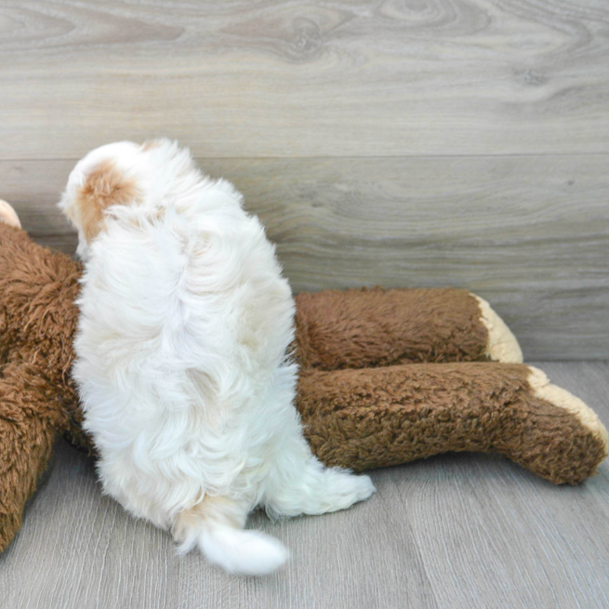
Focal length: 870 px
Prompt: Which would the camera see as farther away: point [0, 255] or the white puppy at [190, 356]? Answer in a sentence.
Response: Of point [0, 255] and the white puppy at [190, 356], the more remote from the camera is point [0, 255].

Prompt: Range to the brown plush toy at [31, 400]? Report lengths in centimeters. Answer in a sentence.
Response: In this image, the depth of the brown plush toy at [31, 400] is roughly 56.0 cm.

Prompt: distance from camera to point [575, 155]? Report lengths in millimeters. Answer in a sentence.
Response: Along the camera's viewing axis, point [575, 155] is 649 mm out.

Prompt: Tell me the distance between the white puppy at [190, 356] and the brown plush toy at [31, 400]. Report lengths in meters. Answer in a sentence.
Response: The Euclidean distance from the white puppy at [190, 356] to the brown plush toy at [31, 400] measures 0.115 m.

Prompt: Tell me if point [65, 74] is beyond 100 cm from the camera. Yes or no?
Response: no

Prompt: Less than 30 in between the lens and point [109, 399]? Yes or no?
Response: yes

